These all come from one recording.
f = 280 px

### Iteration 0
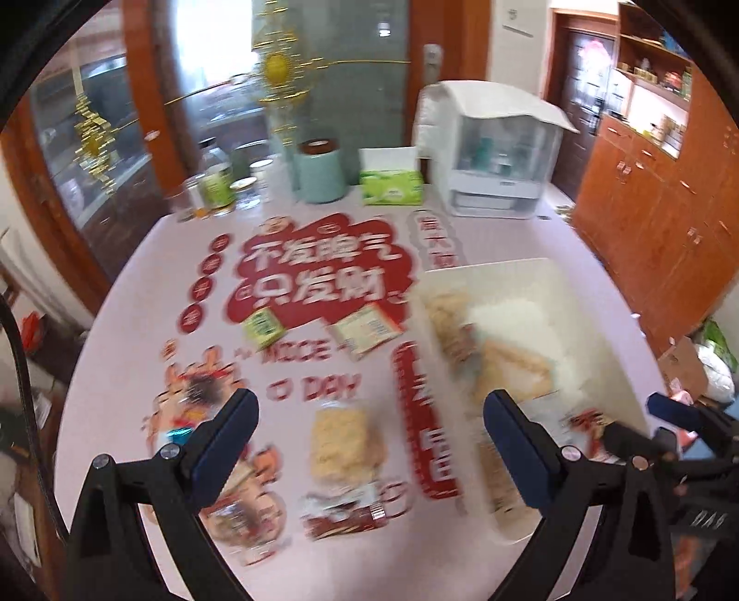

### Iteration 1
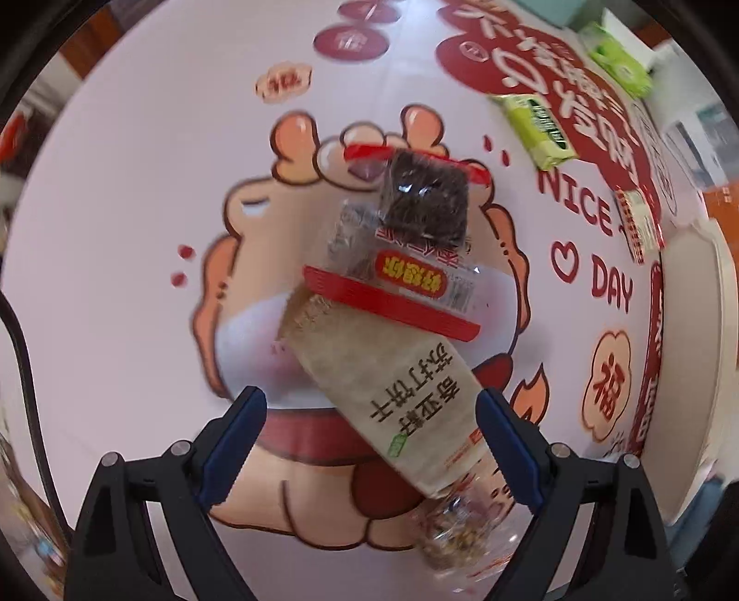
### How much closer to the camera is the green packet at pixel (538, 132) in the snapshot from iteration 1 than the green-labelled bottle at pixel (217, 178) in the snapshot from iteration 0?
40 centimetres

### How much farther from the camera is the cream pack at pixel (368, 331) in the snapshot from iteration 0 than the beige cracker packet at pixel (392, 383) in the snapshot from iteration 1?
26 centimetres

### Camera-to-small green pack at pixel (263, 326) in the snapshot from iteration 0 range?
approx. 38 centimetres

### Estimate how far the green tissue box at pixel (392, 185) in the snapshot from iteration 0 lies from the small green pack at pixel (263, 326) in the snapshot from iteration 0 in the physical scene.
approx. 40 centimetres

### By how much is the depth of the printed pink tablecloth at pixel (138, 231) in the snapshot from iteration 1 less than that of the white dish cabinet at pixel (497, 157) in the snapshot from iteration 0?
35 centimetres

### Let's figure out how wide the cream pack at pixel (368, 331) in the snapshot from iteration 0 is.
approx. 7 centimetres

